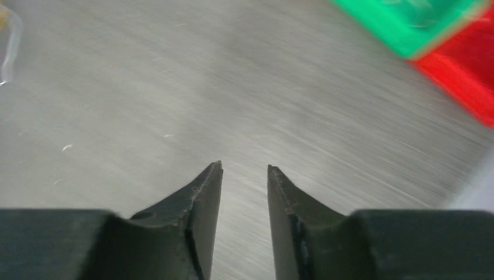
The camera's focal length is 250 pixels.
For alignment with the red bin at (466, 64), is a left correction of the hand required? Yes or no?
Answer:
No
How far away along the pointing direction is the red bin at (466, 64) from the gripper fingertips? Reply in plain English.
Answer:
16.3 cm.
